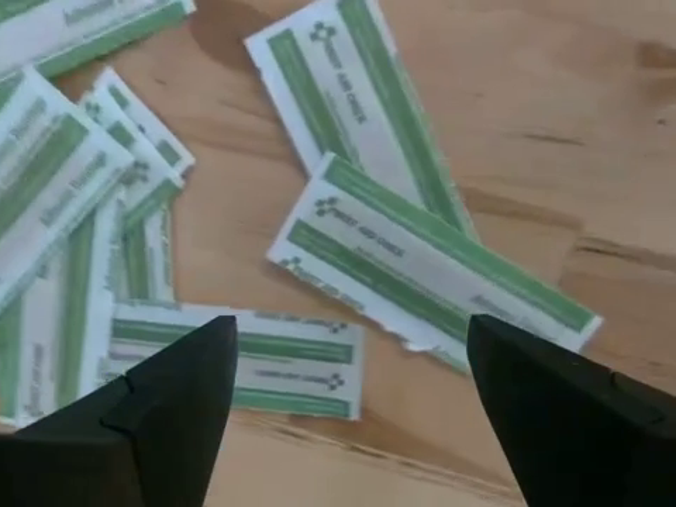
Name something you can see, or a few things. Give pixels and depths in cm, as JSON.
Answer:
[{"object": "green-and-white strip packets", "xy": [430, 261], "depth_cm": 13.1}]

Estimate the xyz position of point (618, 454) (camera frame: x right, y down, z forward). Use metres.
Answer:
(0.038, 0.027, 0.063)

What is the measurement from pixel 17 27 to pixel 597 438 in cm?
16.2

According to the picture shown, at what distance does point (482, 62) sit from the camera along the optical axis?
11.7cm

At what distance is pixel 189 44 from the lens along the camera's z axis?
0.121 metres

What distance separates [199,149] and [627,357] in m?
0.135

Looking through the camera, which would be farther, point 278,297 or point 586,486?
point 278,297

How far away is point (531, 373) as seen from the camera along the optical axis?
0.082 meters

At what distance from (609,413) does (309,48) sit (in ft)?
0.339

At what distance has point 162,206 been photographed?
5.21 inches

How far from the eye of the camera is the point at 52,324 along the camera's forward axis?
5.66 inches

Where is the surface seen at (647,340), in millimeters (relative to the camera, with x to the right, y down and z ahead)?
(87, 24, 132)

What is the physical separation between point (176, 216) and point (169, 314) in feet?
0.105

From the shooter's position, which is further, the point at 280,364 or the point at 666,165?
the point at 280,364

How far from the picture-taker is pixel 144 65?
0.404 feet

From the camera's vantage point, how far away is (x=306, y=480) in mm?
153

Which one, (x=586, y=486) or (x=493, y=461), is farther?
(x=493, y=461)

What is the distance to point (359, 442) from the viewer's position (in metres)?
0.148
